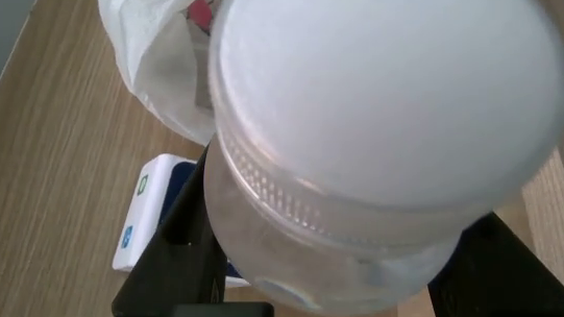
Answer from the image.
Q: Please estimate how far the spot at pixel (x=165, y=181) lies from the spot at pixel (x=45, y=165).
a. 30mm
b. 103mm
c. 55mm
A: b
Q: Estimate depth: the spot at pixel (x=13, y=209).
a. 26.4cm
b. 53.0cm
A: a
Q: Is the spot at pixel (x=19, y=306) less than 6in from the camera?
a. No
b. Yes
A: a
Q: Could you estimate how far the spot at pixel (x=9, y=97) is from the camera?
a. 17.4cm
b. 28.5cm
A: b
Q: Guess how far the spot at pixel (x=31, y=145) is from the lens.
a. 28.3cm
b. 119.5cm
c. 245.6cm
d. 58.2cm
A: a
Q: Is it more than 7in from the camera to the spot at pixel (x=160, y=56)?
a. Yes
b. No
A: a
